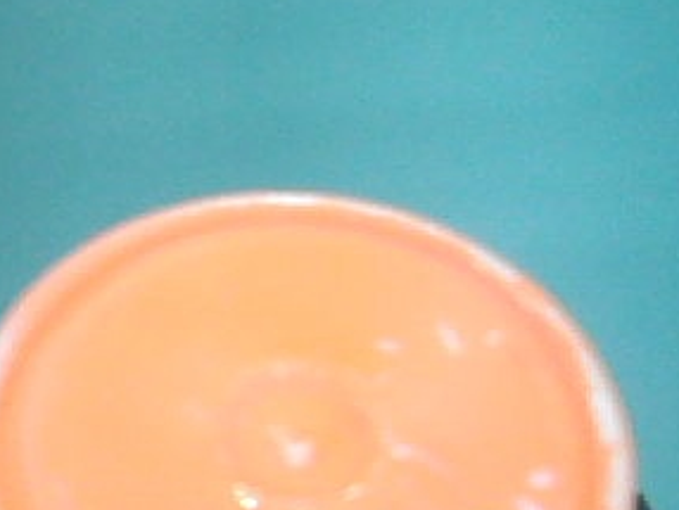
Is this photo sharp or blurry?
Blurry

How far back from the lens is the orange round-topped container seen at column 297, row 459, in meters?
It's 0.09 m away.

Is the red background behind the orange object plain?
The background is plain, but it is teal rather than red.

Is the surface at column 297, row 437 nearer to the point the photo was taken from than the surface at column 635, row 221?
Yep

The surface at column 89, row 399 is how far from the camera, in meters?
Roughly 0.10 m.

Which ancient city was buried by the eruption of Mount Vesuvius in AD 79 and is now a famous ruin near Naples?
Pompeii

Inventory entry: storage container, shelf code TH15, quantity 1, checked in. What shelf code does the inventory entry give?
TH15

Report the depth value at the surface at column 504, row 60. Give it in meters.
Estimated at 1.86 m.

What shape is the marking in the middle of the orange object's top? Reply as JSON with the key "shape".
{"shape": "circle"}

